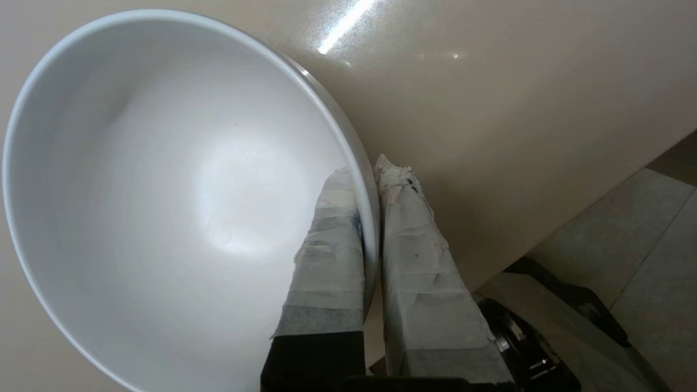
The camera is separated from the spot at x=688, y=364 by 1.095m.
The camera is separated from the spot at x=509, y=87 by 0.162m.
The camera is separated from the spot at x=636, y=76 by 0.150m.
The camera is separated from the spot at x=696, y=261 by 1.019m.
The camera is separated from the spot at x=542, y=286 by 0.856m.
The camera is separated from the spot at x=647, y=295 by 1.067m.
